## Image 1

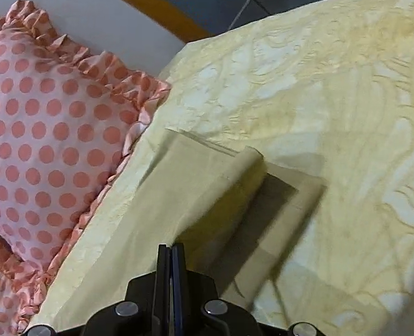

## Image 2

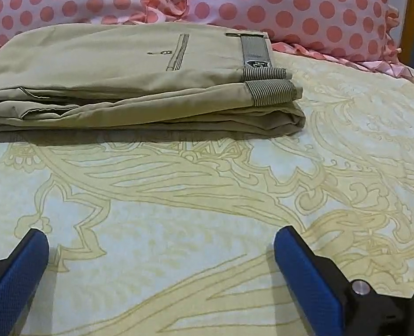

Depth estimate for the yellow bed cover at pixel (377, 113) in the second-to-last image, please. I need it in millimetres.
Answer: 117 millimetres
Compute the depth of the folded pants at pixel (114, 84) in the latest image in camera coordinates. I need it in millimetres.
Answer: 168 millimetres
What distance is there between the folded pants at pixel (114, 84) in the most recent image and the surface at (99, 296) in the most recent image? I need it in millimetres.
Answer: 133 millimetres
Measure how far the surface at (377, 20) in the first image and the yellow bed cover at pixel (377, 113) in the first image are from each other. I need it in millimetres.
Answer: 73 millimetres
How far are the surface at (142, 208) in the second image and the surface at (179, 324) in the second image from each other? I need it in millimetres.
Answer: 62 millimetres
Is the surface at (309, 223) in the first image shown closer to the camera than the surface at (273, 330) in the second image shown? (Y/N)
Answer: N
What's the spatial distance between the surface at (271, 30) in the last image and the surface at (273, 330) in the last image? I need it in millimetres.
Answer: 414 millimetres
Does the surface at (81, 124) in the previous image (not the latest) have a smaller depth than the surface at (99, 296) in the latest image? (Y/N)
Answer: N
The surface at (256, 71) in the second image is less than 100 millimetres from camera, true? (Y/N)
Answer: N
